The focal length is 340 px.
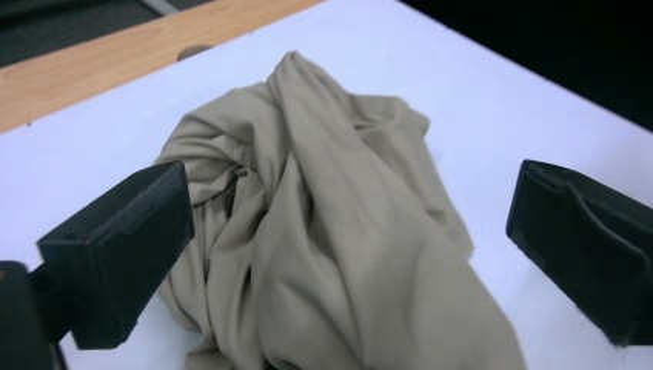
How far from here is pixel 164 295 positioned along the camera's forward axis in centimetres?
15.4

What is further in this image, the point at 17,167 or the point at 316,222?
the point at 17,167

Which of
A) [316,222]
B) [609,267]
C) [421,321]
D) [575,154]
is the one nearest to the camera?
[609,267]

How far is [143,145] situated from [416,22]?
337 mm

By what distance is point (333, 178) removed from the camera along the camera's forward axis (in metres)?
0.148

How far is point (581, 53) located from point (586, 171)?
0.218 m

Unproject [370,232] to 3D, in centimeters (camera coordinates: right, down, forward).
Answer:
(1.7, 1.8, 12.9)

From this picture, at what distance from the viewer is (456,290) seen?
0.128 m

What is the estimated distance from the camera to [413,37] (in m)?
0.382

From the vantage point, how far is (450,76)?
0.349 meters

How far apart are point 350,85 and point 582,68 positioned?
327 mm

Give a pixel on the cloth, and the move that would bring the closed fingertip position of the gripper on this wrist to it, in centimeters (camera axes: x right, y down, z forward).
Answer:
(331, 232), offset (-0.8, 1.6, 1.7)

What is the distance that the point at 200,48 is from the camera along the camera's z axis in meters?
0.332

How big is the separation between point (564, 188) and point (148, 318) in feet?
0.617

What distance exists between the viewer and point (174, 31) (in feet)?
1.122

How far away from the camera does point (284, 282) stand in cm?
12.1

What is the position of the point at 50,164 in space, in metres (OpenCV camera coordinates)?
(-0.178, -0.014, 0.214)

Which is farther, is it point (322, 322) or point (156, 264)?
point (322, 322)
